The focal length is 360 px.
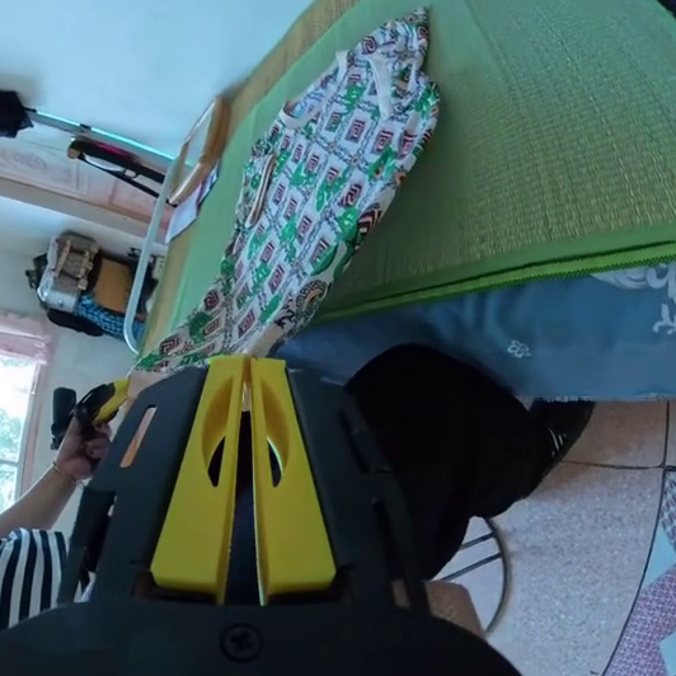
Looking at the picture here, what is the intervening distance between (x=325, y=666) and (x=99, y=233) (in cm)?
354.9

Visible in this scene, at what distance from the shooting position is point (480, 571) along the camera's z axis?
891 millimetres

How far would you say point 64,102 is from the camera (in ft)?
4.300

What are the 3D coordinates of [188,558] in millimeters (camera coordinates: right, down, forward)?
(-26, 41, 54)

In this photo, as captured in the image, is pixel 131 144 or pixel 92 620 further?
pixel 131 144

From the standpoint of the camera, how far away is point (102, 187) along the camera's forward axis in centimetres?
218.2

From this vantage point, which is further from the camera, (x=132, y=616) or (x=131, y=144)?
(x=131, y=144)

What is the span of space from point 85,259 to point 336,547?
140.73 inches

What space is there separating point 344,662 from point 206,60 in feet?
6.097

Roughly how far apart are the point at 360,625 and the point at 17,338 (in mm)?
4387

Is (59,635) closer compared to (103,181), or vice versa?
(59,635)

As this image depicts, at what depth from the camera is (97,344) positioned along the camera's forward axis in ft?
11.067

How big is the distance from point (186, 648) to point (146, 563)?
0.065ft

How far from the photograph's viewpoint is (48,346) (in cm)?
299.7

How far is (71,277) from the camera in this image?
2623 millimetres

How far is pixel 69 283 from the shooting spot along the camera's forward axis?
8.596 feet

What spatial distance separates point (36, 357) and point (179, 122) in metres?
3.067

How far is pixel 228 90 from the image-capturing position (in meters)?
1.452

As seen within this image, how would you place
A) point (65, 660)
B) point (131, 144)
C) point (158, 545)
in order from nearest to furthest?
point (65, 660)
point (158, 545)
point (131, 144)

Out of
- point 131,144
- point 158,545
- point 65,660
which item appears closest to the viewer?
point 65,660

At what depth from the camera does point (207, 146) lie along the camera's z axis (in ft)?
4.518

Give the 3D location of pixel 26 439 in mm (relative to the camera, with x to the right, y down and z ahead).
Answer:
(-3393, 1092, 2798)

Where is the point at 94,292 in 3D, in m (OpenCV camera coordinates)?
(-2.256, -0.479, 2.822)
